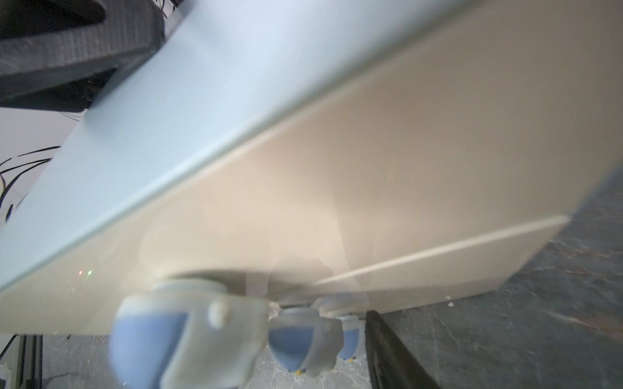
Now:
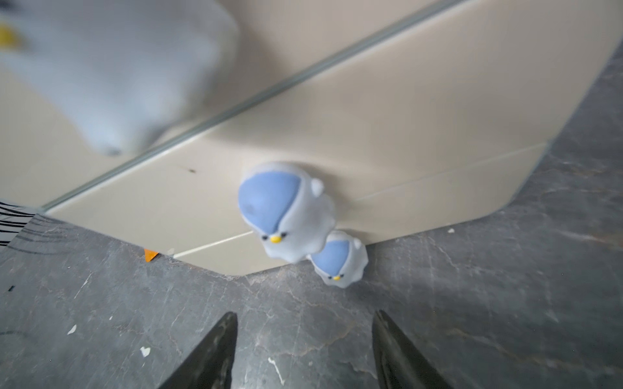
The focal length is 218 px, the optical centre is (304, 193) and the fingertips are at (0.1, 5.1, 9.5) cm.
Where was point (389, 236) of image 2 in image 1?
[395, 311]
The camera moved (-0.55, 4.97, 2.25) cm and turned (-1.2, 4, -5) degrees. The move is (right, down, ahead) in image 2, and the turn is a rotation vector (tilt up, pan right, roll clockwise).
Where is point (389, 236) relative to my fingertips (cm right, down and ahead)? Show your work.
Match in image 1: (395, 311)
Lens distortion: small, but non-square pixels can throw off triangulation
Estimated depth ~ 12.2 cm
Right of the camera ~ 4.7 cm
Down from the camera ~ 2.2 cm
From the fingertips = (right, down, depth) - fingertips = (4.7, 2.2, 12.2) - (0.1, 5.1, 9.5) = (4.6, -2.9, 2.7) cm
Between the fingers? no
